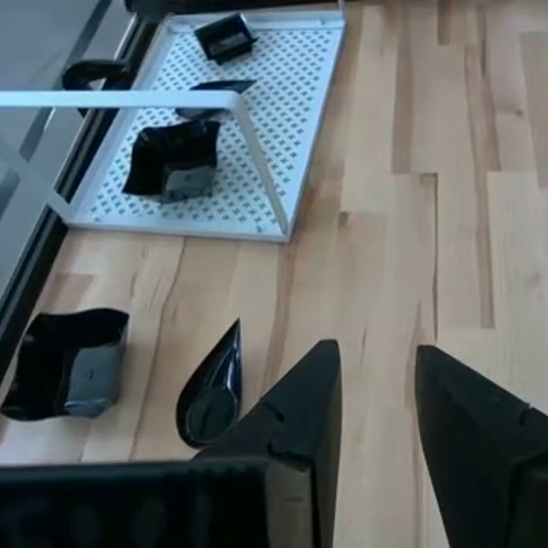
Moving the gripper 0.11 m ahead, are its fingertips carried past the teardrop plate at (213, 387)? Answer yes or no.
No.
Say right or left: where is the square plate at (67, 366) relative to the gripper jaws in the photo?
Left.
Hey, are your fingertips off to the right of the teardrop plate at (213, 387)? Answer yes or no.
Yes.
In the camera frame, which vertical direction should the end effector take to reach the teardrop plate at (213, 387): down or up?
Down.
